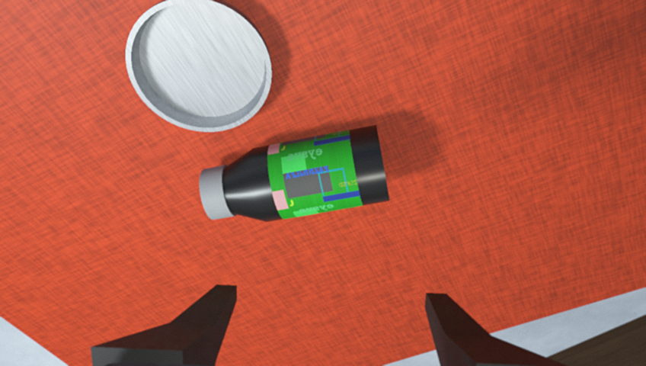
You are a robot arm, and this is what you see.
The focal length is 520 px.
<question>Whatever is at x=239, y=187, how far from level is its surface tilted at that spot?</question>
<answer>42°</answer>
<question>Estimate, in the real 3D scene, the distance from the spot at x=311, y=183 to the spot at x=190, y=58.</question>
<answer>9.0 cm</answer>
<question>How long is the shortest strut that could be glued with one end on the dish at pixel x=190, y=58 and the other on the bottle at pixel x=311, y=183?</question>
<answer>1.5 cm</answer>
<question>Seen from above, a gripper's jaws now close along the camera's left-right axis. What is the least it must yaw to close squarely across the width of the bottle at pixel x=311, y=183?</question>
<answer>79°</answer>
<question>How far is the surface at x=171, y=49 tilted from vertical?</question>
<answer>90°</answer>
